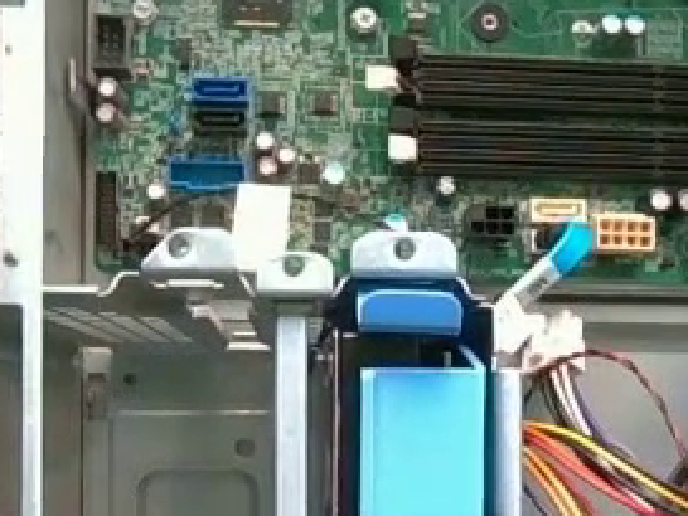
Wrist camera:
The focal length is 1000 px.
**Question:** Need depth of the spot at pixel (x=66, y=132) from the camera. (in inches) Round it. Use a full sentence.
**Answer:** The estimated depth of the spot at pixel (x=66, y=132) from the camera is 11 inches.

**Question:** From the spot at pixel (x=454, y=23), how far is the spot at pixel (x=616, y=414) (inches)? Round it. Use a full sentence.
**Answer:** The spot at pixel (x=616, y=414) lies at a distance from the spot at pixel (x=454, y=23) of about 5 inches.

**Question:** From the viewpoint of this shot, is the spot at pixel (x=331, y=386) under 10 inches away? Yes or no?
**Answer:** Yes.

